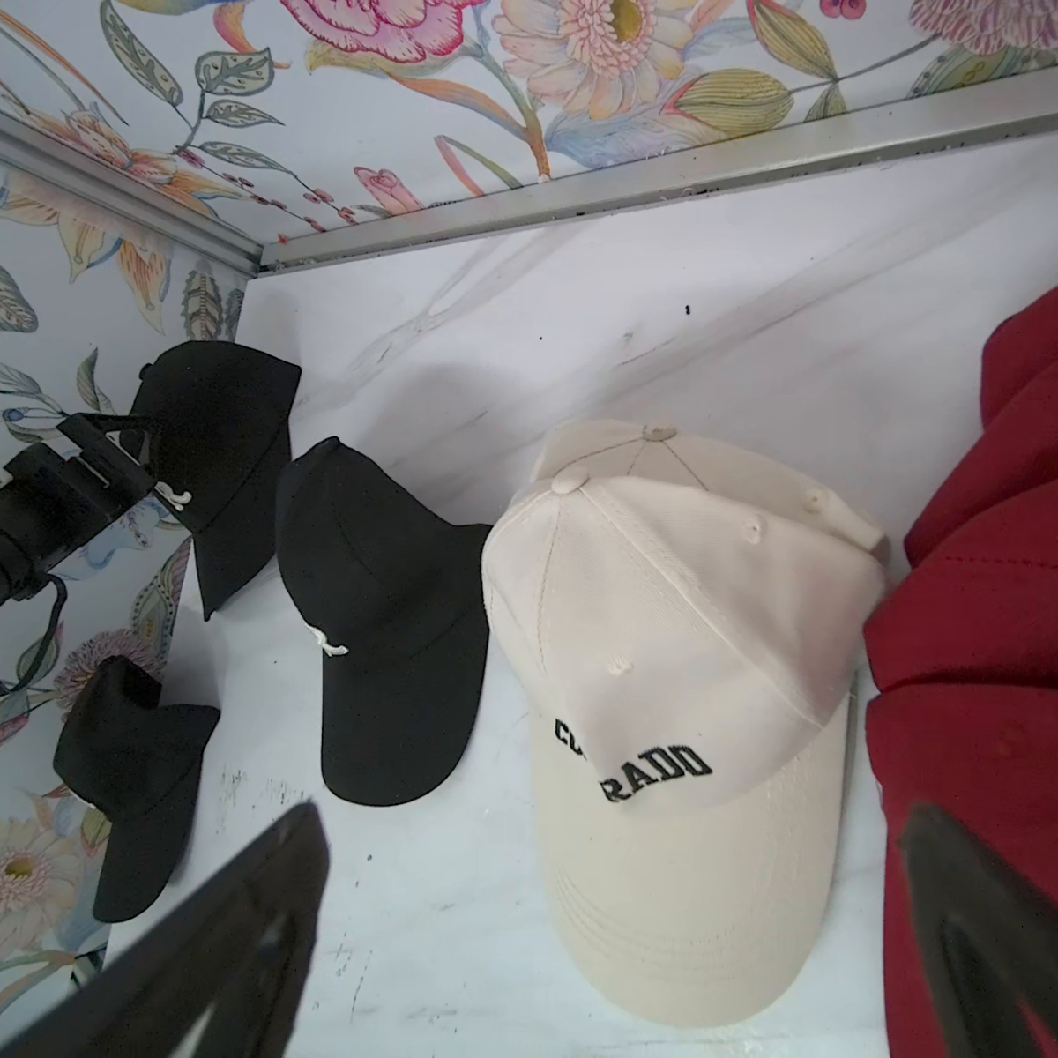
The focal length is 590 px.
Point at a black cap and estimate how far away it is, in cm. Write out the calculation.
Pixel: (376, 563)
Endpoints: (378, 805), (383, 472)
Span in the image = √((383 − 378)² + (805 − 472)²) = 333 px
Physical span ≈ 20.2 cm
Distance = focal length × physical span ÷ span in the image = 590 × 20.2 ÷ 333 = 35.8 cm
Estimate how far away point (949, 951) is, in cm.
8.5
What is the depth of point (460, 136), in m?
0.414
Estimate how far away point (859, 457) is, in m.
0.273
